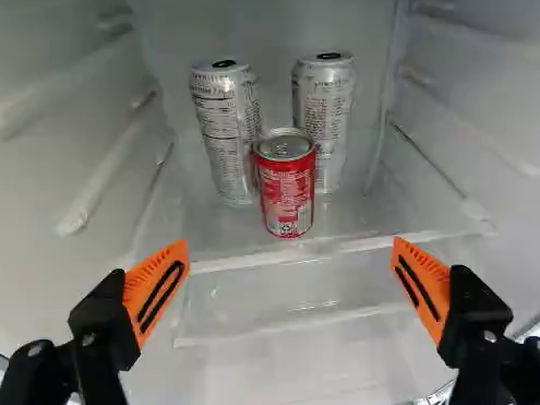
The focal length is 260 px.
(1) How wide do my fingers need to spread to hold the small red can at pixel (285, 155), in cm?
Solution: 4.9 cm
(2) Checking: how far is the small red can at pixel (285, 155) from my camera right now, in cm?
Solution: 22.2 cm
